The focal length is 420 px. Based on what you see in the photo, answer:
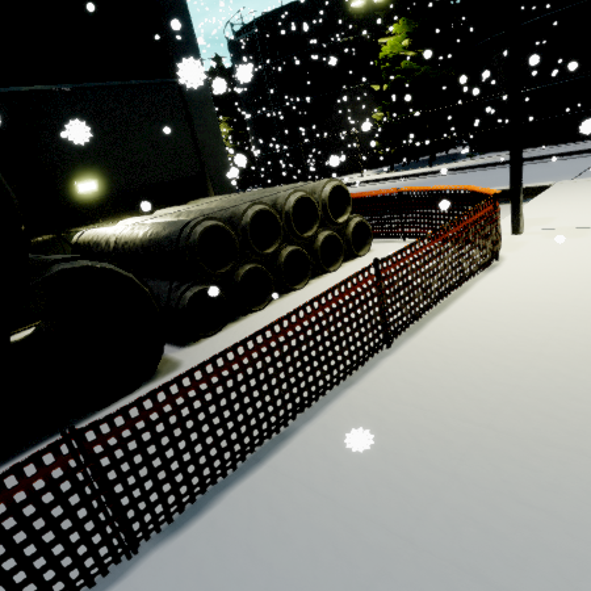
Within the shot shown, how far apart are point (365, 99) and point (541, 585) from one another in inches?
1383

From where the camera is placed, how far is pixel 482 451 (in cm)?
307

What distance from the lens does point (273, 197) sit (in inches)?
335

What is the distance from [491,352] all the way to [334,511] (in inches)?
99.5

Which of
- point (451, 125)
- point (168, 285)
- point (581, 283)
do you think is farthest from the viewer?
point (451, 125)

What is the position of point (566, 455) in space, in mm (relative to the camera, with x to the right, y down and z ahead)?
(1929, 1138, 2851)

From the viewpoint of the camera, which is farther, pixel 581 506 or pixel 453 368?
pixel 453 368

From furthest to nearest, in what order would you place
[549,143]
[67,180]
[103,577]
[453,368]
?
[549,143] > [67,180] > [453,368] > [103,577]

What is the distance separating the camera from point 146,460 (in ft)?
9.46

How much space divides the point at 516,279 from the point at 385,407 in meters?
3.53

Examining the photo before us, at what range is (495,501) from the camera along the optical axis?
263cm

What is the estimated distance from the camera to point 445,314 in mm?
5510

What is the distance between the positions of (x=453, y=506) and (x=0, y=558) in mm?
2740

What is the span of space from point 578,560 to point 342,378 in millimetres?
2582

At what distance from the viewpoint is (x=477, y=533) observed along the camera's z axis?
2436 mm

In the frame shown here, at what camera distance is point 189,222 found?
702 cm

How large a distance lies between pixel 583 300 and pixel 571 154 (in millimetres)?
16571

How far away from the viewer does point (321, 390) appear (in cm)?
440

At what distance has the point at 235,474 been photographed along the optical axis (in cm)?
344

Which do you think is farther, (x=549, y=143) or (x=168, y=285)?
(x=549, y=143)

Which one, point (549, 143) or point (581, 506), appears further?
point (549, 143)

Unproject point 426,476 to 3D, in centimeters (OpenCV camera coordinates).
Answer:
(96, 133, 296)

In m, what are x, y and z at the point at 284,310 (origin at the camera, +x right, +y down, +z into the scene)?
(-0.19, 0.29, 7.53)
